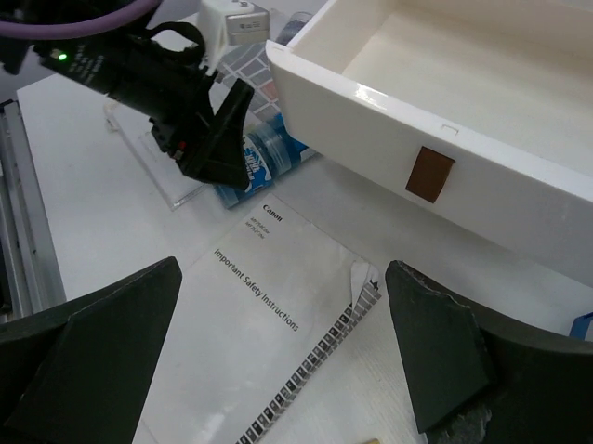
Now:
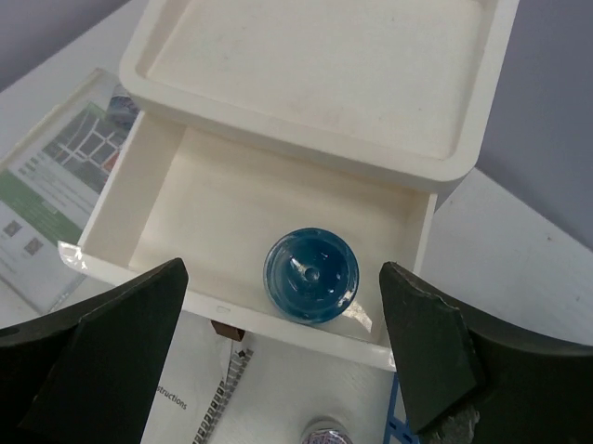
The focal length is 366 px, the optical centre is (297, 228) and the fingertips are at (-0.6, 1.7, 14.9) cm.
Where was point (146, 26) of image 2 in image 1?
out of view
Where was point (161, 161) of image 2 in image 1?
[363, 29]
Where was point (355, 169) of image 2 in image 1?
out of view
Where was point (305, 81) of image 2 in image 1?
out of view
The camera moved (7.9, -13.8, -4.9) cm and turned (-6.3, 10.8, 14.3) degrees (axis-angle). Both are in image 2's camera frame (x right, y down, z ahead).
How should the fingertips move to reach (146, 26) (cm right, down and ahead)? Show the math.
Same point in image 1: out of view, so can't triangulate
Depth ≈ 28.1 cm
Right of the camera ≈ -11.8 cm
Down from the camera ≈ -15.8 cm
From the fingertips = (right, down, depth) - fingertips = (-11.8, -15.8, 28.1) - (-0.6, 1.7, 14.9) = (-11.2, -17.5, 13.2) cm
Between the fingers? no
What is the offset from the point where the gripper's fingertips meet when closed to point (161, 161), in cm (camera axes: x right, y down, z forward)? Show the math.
Same point in image 1: (363, 29)
Lens distortion: small
Corrected for the turn = (363, 29) rotated by (6.3, -10.8, -14.3) degrees = (236, -28)
Disparity in y = -28 - 161 = -189 px
Pixels from centre = -28 - 228 = -256 px
Depth = (focal length × move down - pixels from centre × move ahead) / disparity = (366 × (-13.8) - (-256) × (-4.9)) / (-189) = (-5050.8 - 1254.4) / (-189) = -6305.2 / (-189) = 33.4 cm
Right of the camera ≈ -12.5 cm
Down from the camera ≈ -6.2 cm
From the fingertips = (right, down, depth) - fingertips = (-12.5, -6.2, 33.4) - (-0.6, 1.7, 14.9) = (-11.9, -7.9, 18.5) cm
Between the fingers? no
